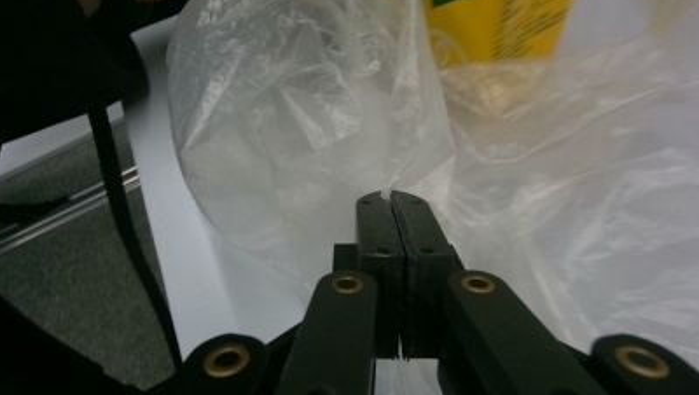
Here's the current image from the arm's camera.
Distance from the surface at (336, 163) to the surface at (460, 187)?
It's about 45 mm.

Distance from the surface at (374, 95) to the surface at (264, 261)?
It's about 71 mm.

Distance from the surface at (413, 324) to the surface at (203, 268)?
It's about 91 mm.

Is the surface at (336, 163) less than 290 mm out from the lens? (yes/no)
yes

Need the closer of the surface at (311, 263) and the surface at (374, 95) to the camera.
The surface at (311, 263) is closest.

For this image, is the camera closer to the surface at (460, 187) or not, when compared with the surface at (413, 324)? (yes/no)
no

